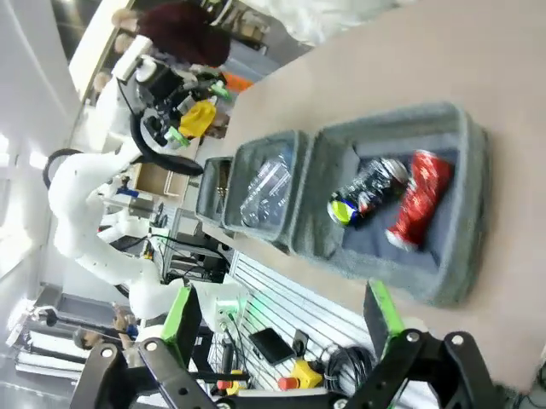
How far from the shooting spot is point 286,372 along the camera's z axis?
777mm

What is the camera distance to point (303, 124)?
0.734 meters

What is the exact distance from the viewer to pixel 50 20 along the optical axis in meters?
2.189

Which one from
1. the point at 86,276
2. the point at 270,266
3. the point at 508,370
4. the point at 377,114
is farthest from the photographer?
the point at 86,276

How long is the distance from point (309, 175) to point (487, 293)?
0.331 meters

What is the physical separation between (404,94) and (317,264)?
319mm

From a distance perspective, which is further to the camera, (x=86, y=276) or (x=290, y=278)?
(x=86, y=276)

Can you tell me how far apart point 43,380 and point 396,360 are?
4041mm

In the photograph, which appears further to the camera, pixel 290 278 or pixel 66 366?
pixel 66 366

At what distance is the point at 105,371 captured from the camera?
0.272 feet

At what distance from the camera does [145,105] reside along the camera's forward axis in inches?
19.41

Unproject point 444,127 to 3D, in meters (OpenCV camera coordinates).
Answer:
(0.219, -0.107, 0.347)

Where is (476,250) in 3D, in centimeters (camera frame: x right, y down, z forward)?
(23.3, 4.5, 30.1)

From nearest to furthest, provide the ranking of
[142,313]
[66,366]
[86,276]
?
1. [142,313]
2. [66,366]
3. [86,276]

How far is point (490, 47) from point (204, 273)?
8.547 ft

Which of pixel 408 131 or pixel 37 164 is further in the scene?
pixel 37 164

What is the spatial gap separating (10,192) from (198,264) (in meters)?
2.451

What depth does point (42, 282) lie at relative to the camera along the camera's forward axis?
474.3 cm

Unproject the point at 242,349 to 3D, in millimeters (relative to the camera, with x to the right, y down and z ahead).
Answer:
(-106, 477, 987)

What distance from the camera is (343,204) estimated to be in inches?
18.27

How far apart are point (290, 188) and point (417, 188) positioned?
0.809 ft

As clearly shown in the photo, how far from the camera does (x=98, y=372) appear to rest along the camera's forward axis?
82 mm

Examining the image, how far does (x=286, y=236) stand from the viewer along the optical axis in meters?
0.555
